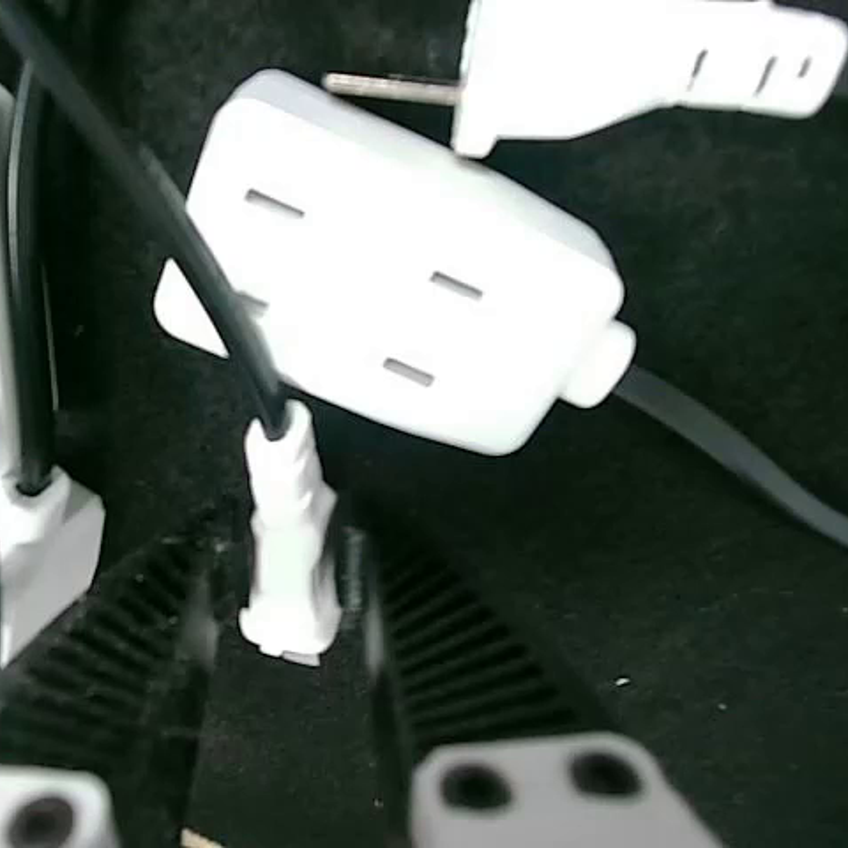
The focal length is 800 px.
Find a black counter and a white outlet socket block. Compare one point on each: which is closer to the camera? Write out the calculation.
Black counter: at (751, 705), depth ~ 15.4 cm
White outlet socket block: at (405, 329), depth ~ 10.1 cm
Comparison: 10.1 < 15.4
Answer: white outlet socket block
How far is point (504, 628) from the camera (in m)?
0.099
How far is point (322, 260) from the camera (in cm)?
9.8
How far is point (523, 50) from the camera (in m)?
0.090
